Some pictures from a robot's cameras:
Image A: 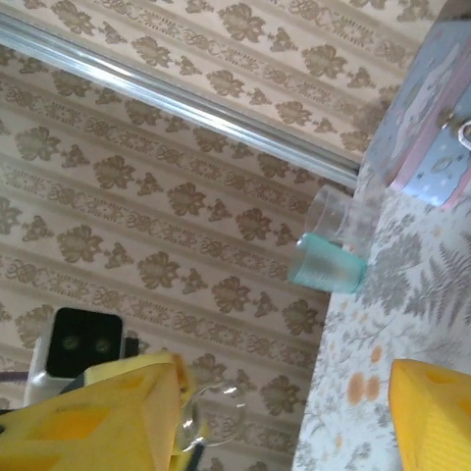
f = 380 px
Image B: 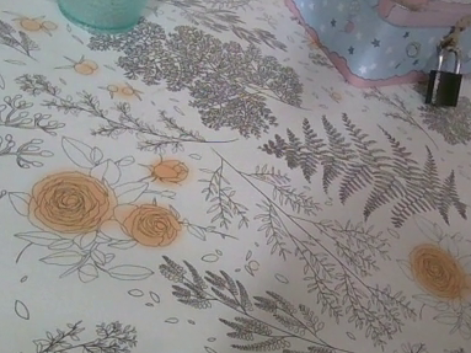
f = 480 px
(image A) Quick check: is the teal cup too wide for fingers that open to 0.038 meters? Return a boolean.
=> True
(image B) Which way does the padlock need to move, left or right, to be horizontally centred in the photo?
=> left
